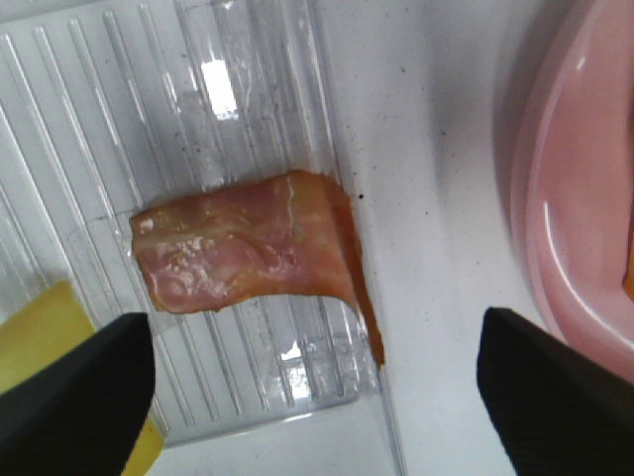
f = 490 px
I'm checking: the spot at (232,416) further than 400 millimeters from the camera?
no
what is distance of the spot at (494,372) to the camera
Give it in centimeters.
11.2 centimeters
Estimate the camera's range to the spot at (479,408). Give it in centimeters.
22.3 centimeters
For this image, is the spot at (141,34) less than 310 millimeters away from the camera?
yes
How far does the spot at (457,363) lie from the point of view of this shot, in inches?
8.4 inches
